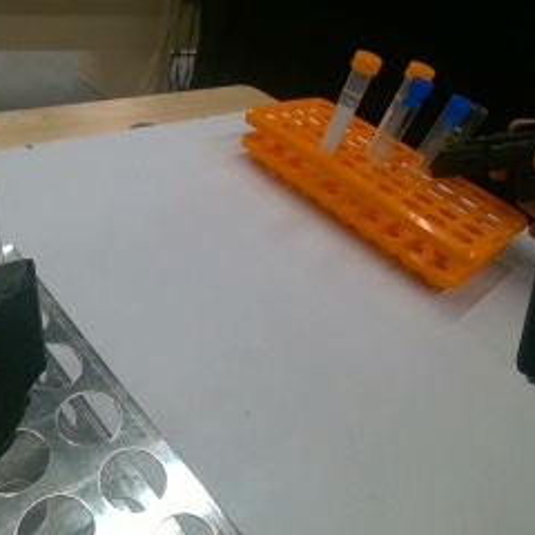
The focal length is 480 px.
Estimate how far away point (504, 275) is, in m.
0.424
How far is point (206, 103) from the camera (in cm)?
60.9
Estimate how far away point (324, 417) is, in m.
0.258
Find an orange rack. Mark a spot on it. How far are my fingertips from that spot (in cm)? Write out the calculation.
Where the fingertips would meet: at (273, 295), depth ≈ 11.2 cm
Orange rack: at (440, 226), depth ≈ 36.2 cm
Ahead = object depth − fingertip depth = 36.2 − 11.2 = 25.0 cm
Right of the fingertips ≈ 15.0 cm
Down from the fingertips ≈ -3.7 cm
Straight-line distance = √(ahead² + right² + down²) = √(25.0² + 15.0² + (-3.7)²) = 29.4 cm
